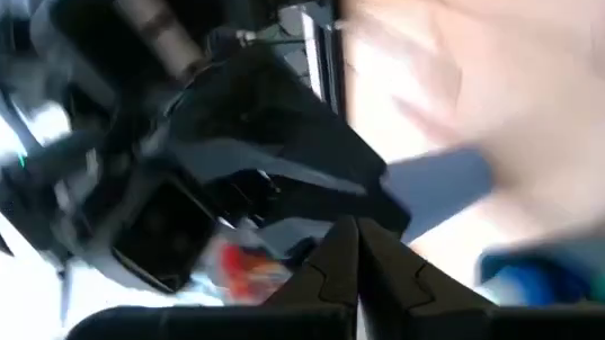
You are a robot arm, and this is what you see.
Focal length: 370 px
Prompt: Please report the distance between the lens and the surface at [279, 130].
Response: The distance between the lens and the surface at [279, 130] is 14.6 centimeters.

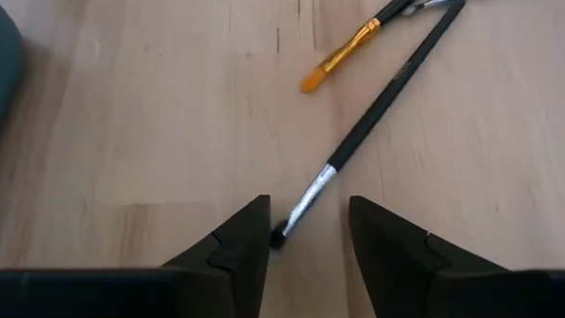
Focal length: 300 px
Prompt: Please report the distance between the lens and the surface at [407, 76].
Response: The distance between the lens and the surface at [407, 76] is 12.6 centimeters.

